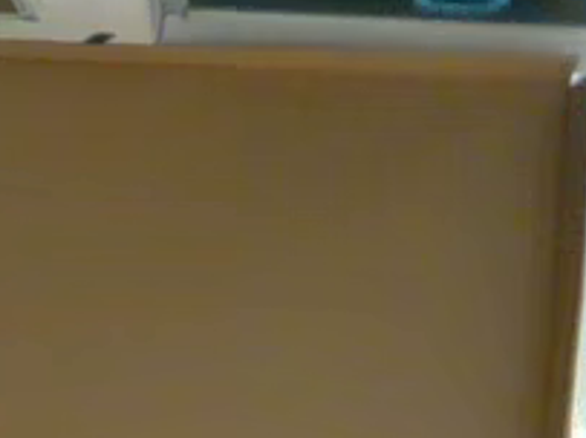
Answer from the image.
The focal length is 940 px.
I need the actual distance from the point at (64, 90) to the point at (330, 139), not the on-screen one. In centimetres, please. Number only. 27.8
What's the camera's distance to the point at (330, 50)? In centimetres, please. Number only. 101.0
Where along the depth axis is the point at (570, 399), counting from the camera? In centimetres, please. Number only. 94.4
